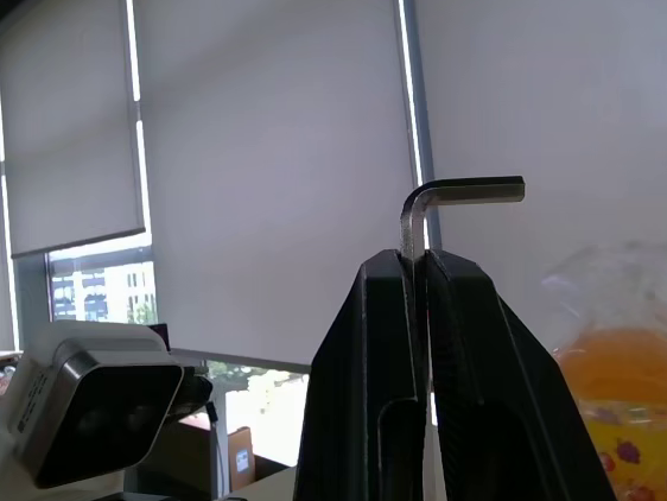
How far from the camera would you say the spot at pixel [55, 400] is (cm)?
Approx. 13.9 centimeters

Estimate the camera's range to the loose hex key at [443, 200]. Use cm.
Approx. 9.7 centimeters

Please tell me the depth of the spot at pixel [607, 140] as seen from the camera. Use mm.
Approx. 669 millimeters

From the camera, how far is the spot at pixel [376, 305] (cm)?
Approx. 7.1 centimeters

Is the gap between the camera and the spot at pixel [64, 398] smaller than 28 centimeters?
Yes

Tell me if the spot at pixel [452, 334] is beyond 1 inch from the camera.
Yes

